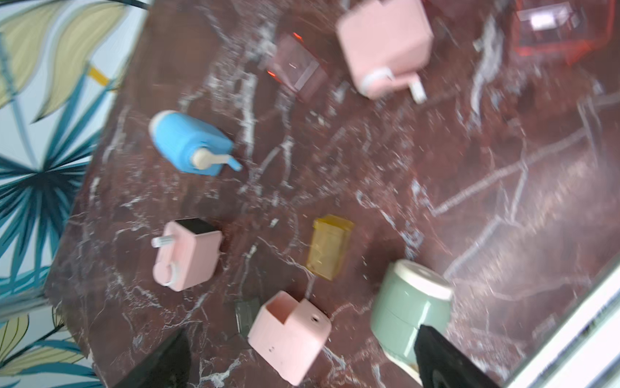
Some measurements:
[request] Which is at a greater distance from the camera, the yellow tray at (328, 247) or the point at (276, 124)?
[reply] The point at (276, 124).
[request] For this image, is the camera closer to the green sharpener at (409, 309) or not, when compared with the point at (64, 7)?
[reply] Yes.
[request] How far away does the pink sharpener at (289, 343) sit from the point where this was shot (centimetres)?
[reply] Approximately 27.0 cm.
[request] Say the depth of the point at (310, 185). [centimetres]
[reply] Approximately 32.5 cm.
